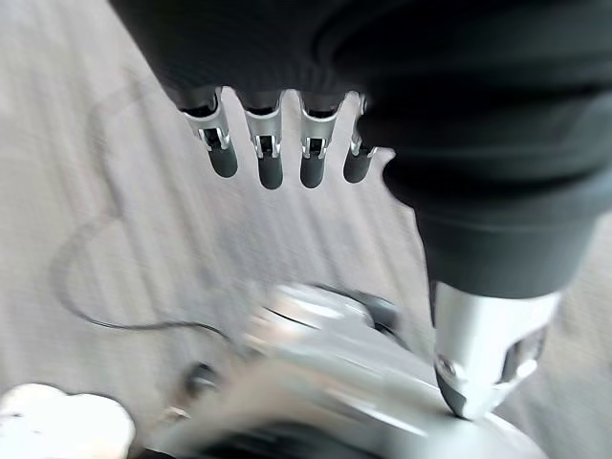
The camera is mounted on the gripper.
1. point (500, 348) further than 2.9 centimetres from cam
yep
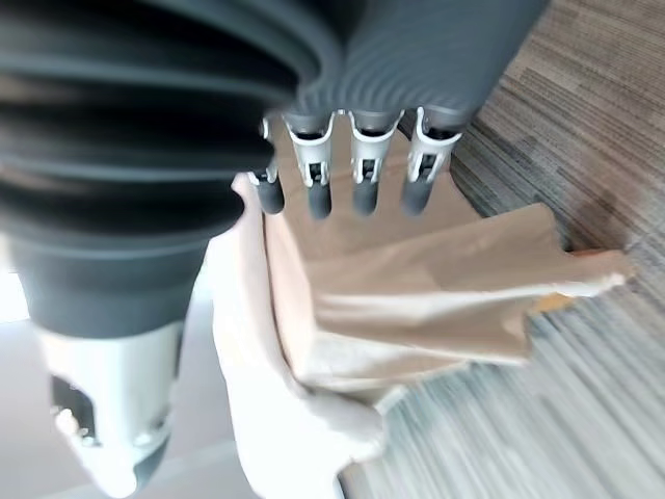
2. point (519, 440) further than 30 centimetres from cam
yep
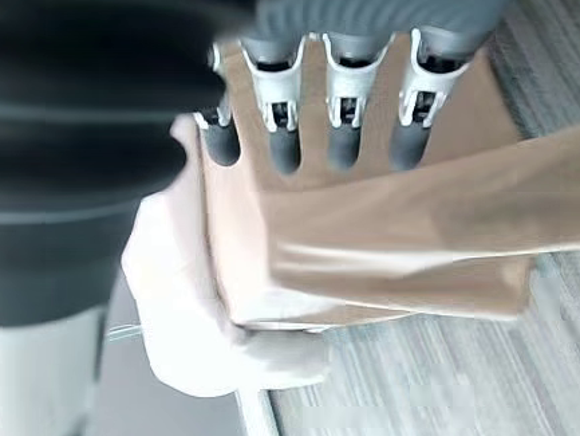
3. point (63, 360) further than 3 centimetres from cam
yep
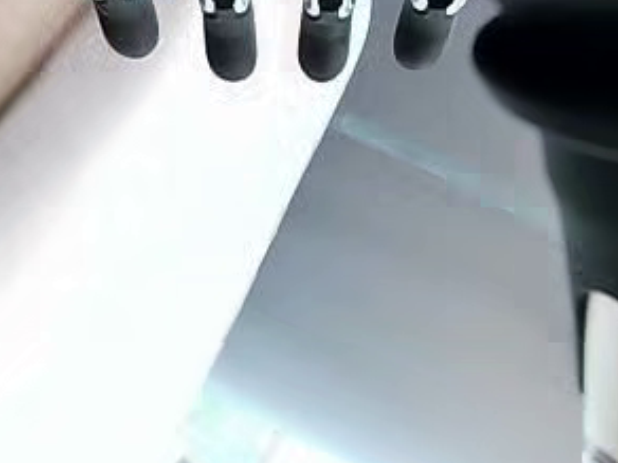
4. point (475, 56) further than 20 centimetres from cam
nope
